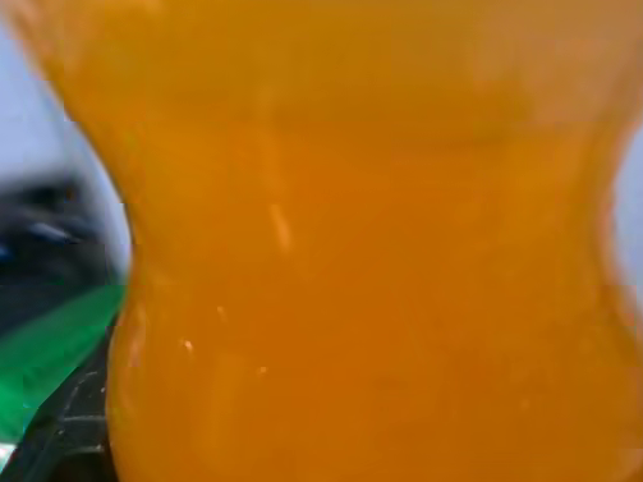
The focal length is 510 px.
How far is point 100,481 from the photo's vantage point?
60 mm

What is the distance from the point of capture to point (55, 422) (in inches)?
2.46

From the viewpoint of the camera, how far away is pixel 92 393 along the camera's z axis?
6.7 centimetres

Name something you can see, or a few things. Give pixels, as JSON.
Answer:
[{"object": "bottle", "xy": [372, 279]}]

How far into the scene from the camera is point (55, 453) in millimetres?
59
